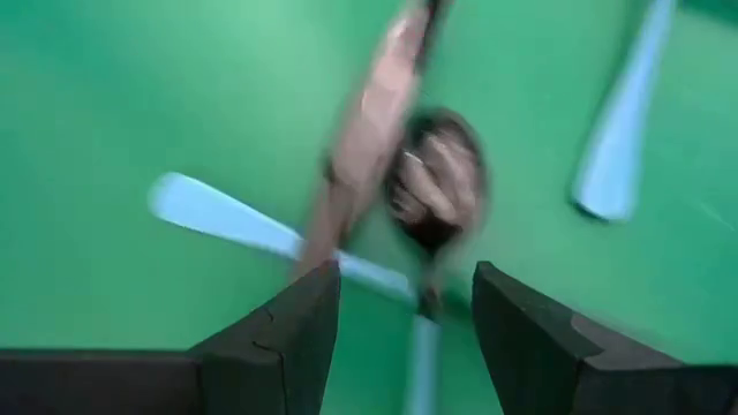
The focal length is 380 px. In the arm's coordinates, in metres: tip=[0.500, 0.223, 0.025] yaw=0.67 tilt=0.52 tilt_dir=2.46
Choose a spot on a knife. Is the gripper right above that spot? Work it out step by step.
Knife: at (369, 150)
Going straight down, the gripper lands at: (407, 271)
Gap right in the picture ≈ -0.012 m
Gap up in the picture ≈ 0.040 m
Picture right, in the arm's axes = (cos(yaw), sin(yaw)) = (cos(0.67), sin(0.67)) = (0.784, 0.621)
Picture up, in the arm's axes = (-sin(yaw), cos(yaw)) = (-0.621, 0.784)
Move = gap right * picture right + gap up * picture up = -0.012 * (0.784, 0.621) + 0.040 * (-0.621, 0.784) = (-0.034, 0.024) m
New position = tip + move = (0.500, 0.223) + (-0.034, 0.024) = (0.466, 0.247) m
Distance to move = sqrt((-0.034)^2 + 0.024^2) = 0.042 m
Lined up (within 0.02 m)? 0.042 >= 0.02, so no
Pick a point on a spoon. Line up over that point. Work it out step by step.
Spoon: at (436, 185)
Going straight down, the gripper lands at: (407, 271)
Gap right in the picture ≈ 0.010 m
Gap up in the picture ≈ 0.029 m
Picture right, in the arm's axes = (cos(yaw), sin(yaw)) = (cos(0.67), sin(0.67)) = (0.784, 0.621)
Picture up, in the arm's axes = (-sin(yaw), cos(yaw)) = (-0.621, 0.784)
Move = gap right * picture right + gap up * picture up = 0.010 * (0.784, 0.621) + 0.029 * (-0.621, 0.784) = (-0.010, 0.029) m
New position = tip + move = (0.500, 0.223) + (-0.010, 0.029) = (0.490, 0.252) m
Distance to move = sqrt((-0.010)^2 + 0.029^2) = 0.031 m
Lined up already (within 0.02 m)? 0.031 >= 0.02, so no
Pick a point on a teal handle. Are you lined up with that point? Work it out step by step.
Teal handle: at (232, 226)
Going straight down, the gripper lands at: (407, 271)
Gap right in the picture ≈ -0.062 m
Gap up in the picture ≈ 0.016 m
Picture right, in the arm's axes = (cos(yaw), sin(yaw)) = (cos(0.67), sin(0.67)) = (0.784, 0.621)
Picture up, in the arm's axes = (-sin(yaw), cos(yaw)) = (-0.621, 0.784)
Move = gap right * picture right + gap up * picture up = -0.062 * (0.784, 0.621) + 0.016 * (-0.621, 0.784) = (-0.059, -0.026) m
New position = tip + move = (0.500, 0.223) + (-0.059, -0.026) = (0.441, 0.197) m
Distance to move = sqrt((-0.059)^2 + (-0.026)^2) = 0.064 m
Lined up (within 0.02 m)? 0.064 >= 0.02, so no
